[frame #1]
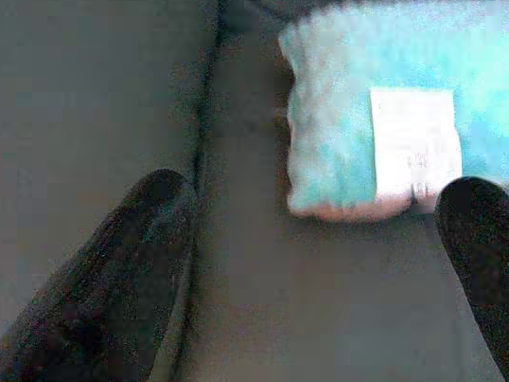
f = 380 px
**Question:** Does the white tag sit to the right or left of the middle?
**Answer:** right

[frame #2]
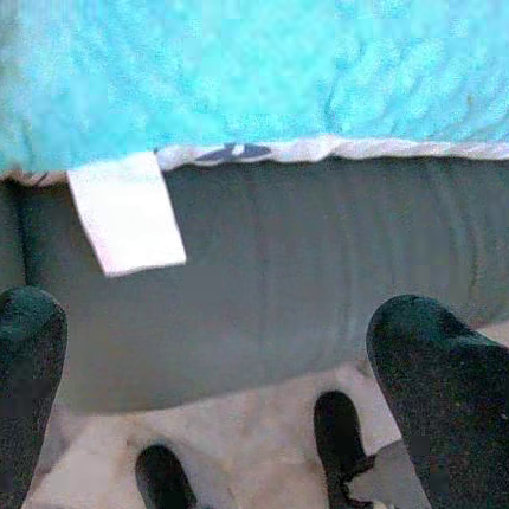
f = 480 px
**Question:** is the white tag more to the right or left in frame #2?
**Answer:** left

